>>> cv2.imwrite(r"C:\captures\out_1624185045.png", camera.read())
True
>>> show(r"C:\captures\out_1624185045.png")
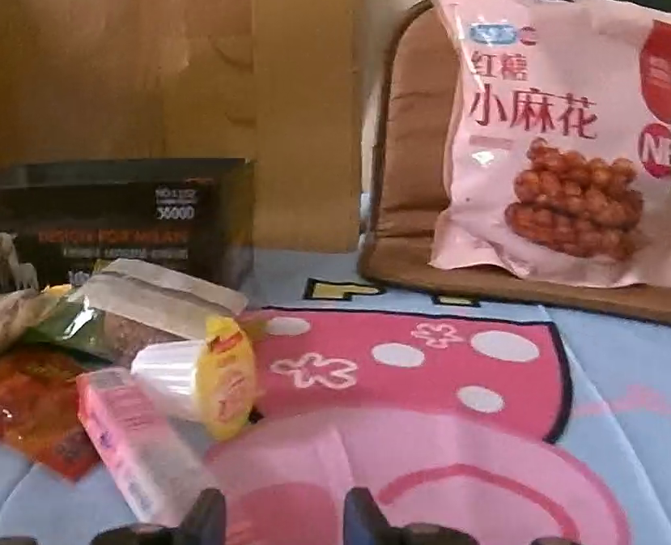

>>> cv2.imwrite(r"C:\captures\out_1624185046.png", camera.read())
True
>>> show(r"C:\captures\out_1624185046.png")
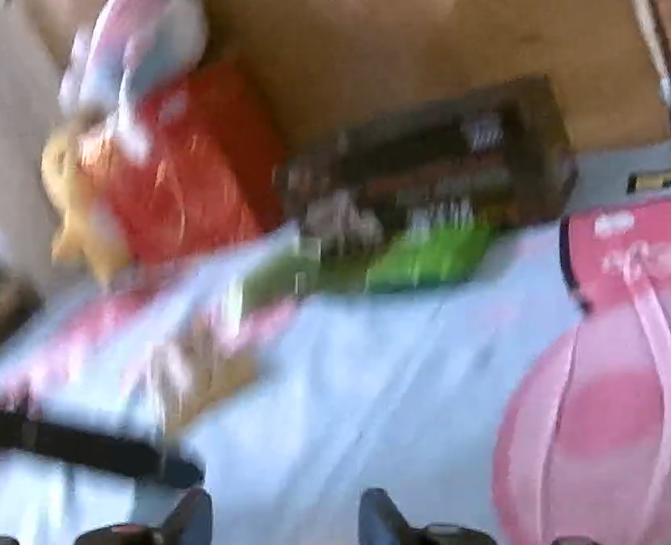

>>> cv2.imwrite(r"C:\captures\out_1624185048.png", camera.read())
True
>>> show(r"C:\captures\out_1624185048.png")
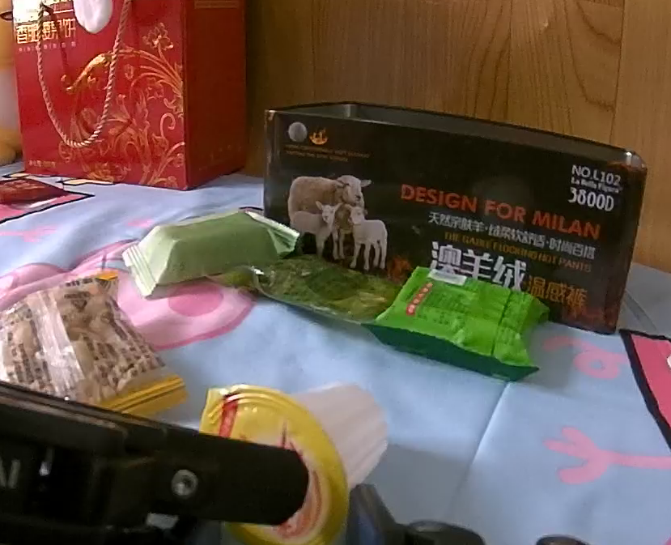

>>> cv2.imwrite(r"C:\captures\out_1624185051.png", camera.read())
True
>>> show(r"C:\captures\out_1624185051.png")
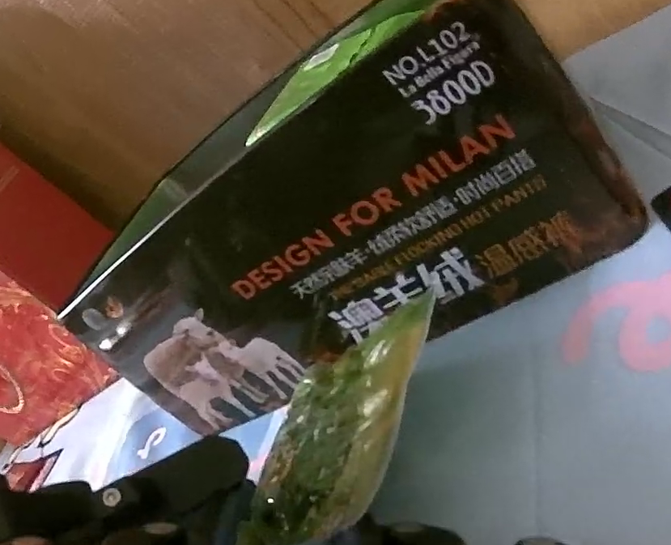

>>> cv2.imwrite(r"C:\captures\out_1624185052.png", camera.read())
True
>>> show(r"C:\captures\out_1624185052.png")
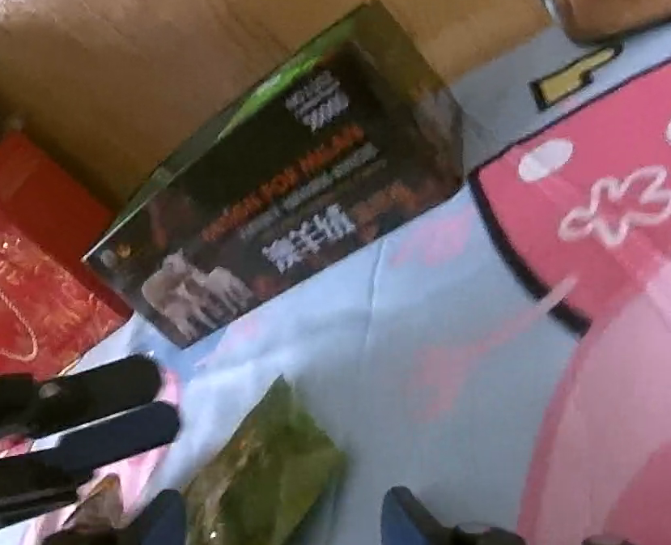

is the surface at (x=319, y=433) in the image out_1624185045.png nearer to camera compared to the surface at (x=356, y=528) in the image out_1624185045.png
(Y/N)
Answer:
N
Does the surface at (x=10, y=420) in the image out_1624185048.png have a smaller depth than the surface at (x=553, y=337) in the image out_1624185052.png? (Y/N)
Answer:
Y
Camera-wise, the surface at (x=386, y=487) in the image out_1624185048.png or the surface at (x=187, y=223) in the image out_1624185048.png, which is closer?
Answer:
surface at (x=386, y=487) in the image out_1624185048.png
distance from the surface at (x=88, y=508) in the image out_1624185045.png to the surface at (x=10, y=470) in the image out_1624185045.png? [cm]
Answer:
4.4
